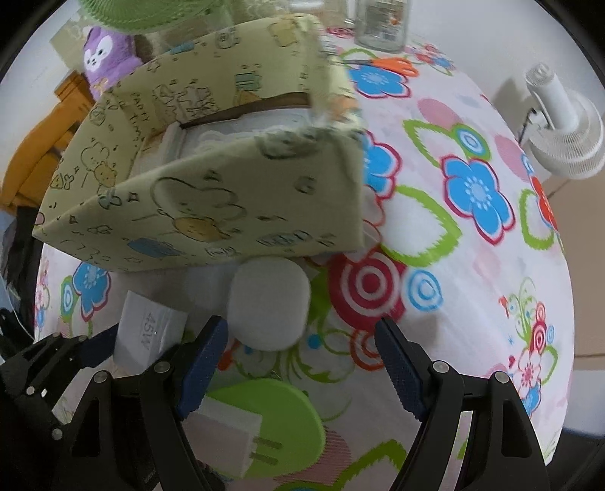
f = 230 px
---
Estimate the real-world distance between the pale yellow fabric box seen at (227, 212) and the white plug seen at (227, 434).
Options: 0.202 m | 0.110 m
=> 0.110 m
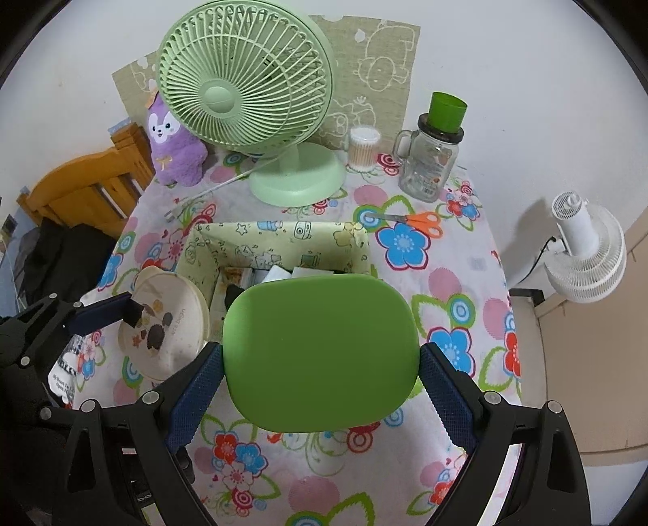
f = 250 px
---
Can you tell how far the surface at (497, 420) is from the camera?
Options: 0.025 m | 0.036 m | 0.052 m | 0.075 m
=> 0.052 m
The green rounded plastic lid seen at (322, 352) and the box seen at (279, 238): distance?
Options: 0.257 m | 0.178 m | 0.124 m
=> 0.178 m
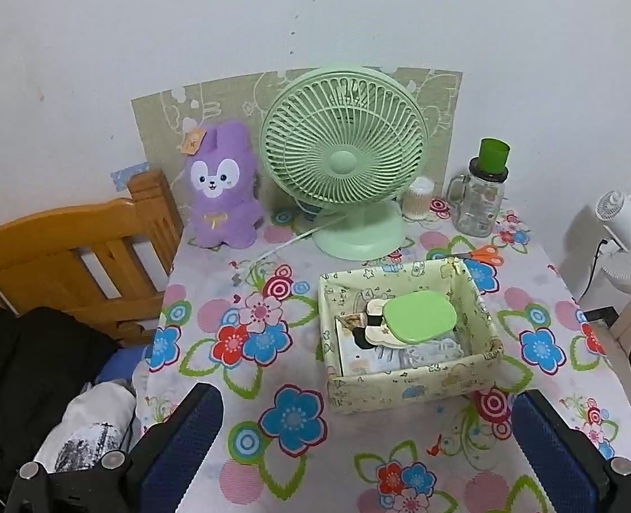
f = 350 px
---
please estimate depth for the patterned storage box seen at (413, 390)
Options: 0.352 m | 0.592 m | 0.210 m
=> 0.352 m
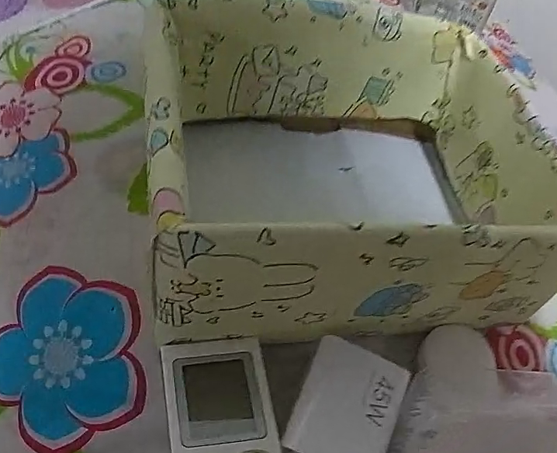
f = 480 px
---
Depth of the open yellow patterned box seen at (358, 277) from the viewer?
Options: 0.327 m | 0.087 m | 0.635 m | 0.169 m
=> 0.169 m
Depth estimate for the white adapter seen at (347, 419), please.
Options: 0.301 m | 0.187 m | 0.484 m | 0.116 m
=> 0.187 m
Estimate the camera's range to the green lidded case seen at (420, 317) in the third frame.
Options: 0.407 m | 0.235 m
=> 0.407 m
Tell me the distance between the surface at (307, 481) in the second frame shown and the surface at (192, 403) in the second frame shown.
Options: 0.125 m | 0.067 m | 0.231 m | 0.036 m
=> 0.231 m
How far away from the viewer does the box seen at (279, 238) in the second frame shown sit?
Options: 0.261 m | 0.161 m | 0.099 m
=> 0.261 m
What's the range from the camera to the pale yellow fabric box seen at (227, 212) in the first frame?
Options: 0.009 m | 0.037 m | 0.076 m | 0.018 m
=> 0.076 m
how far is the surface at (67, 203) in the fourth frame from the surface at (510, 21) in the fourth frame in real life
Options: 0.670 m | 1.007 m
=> 0.670 m
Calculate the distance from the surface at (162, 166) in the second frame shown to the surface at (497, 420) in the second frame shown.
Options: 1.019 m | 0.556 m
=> 0.556 m
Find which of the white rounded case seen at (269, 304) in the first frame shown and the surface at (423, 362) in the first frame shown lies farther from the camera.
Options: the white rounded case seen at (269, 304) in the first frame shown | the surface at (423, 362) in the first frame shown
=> the white rounded case seen at (269, 304) in the first frame shown
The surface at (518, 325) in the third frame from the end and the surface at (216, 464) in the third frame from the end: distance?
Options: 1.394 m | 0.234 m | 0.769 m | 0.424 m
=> 1.394 m
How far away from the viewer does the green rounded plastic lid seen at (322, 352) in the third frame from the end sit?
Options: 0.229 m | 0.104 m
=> 0.104 m
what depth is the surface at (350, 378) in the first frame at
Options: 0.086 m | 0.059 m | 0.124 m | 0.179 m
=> 0.124 m
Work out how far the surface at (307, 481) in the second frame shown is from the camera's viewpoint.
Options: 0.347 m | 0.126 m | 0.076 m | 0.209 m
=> 0.209 m
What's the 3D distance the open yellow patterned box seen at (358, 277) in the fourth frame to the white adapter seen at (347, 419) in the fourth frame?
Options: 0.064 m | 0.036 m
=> 0.064 m
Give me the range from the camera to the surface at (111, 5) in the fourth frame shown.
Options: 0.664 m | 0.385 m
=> 0.385 m
